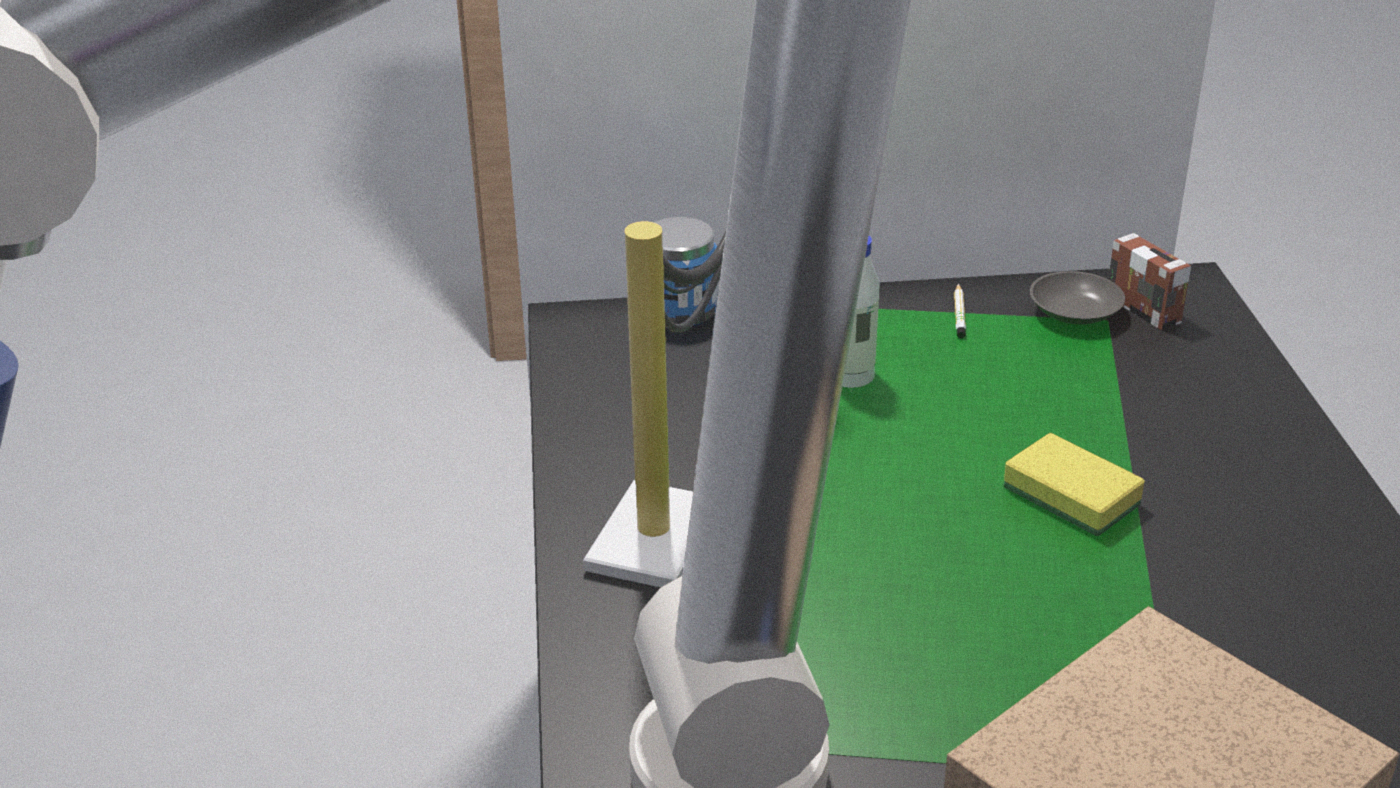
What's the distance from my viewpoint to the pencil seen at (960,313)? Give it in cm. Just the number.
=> 174
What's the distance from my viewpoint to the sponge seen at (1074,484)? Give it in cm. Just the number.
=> 146
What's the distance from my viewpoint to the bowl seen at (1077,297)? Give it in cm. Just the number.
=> 177
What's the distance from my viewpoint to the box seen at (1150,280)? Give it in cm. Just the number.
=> 171
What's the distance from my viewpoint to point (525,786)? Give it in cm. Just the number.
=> 208
